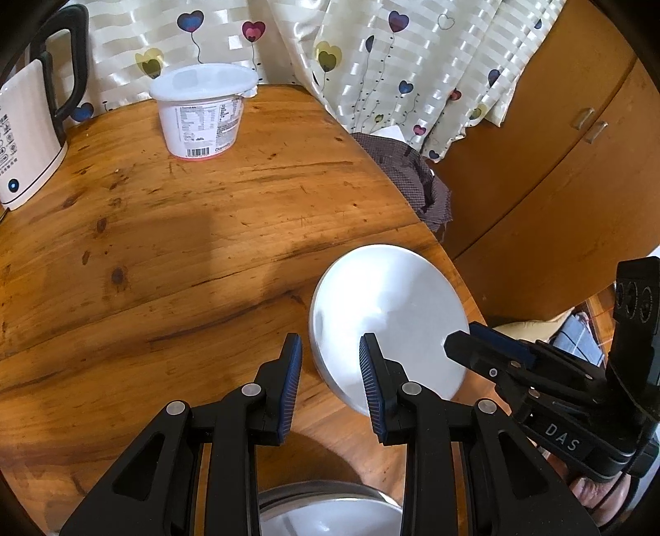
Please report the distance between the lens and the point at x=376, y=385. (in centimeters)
8.2 cm or so.
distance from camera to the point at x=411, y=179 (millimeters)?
Estimated at 590 mm.
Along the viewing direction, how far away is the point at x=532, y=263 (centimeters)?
Around 64.8 cm.
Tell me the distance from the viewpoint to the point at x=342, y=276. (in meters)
About 0.150 m.
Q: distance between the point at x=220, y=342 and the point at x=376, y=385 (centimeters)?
It's about 12.3 cm.
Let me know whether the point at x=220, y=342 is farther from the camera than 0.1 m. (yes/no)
yes
